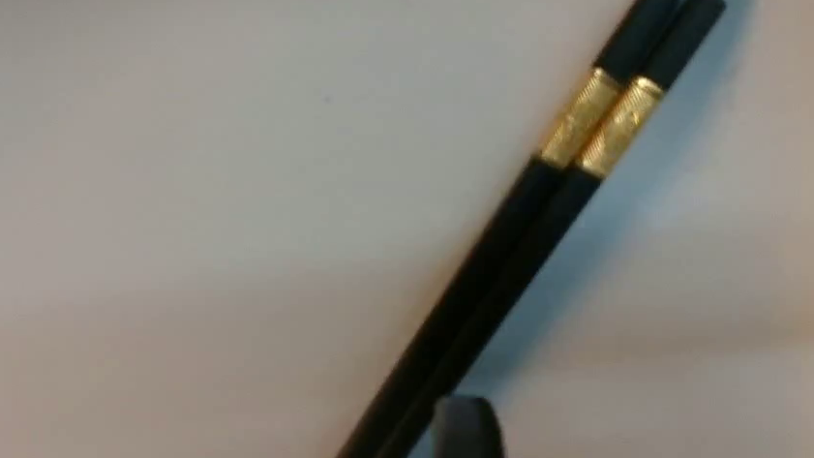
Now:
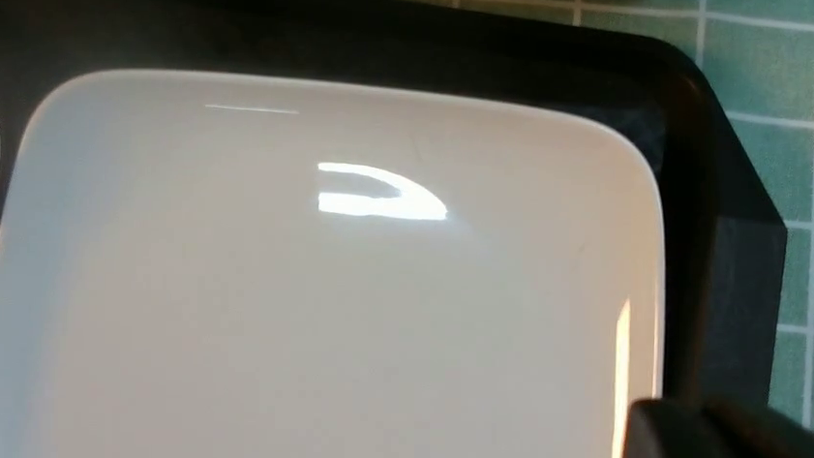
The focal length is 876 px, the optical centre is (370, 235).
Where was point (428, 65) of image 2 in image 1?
out of view
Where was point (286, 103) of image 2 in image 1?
out of view
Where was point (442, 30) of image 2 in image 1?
out of view
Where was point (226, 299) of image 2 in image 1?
[140, 337]
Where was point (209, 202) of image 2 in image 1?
[54, 186]
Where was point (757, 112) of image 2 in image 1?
out of view
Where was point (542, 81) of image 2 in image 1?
out of view
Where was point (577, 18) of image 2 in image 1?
out of view
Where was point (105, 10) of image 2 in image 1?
out of view
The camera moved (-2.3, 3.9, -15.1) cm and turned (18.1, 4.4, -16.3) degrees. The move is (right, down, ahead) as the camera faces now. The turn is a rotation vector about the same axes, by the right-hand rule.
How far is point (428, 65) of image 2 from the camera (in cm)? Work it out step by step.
Match in image 1: out of view, so can't triangulate
Depth ~ 33.7 cm
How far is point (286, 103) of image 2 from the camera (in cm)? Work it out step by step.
Match in image 1: out of view, so can't triangulate
Depth ~ 33.4 cm
